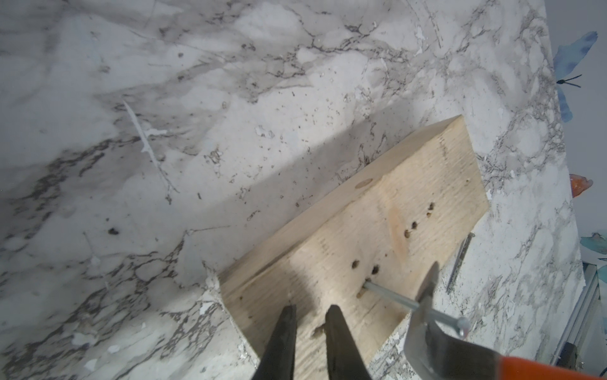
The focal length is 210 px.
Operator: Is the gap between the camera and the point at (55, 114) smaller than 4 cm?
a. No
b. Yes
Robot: a.
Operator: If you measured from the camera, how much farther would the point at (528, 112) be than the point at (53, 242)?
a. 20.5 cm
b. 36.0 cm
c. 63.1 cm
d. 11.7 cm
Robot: a.
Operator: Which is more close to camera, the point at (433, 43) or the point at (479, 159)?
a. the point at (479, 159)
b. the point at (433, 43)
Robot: b.
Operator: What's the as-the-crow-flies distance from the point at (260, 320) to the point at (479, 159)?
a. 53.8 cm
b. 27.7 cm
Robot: b.
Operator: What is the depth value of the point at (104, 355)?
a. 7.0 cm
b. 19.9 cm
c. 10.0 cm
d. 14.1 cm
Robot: c.
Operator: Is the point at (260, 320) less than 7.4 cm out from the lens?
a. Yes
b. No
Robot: b.
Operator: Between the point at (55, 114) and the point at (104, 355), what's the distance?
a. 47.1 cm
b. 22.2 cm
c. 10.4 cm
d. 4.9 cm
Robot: c.
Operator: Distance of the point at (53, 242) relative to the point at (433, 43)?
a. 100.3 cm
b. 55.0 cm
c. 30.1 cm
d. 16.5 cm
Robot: c.
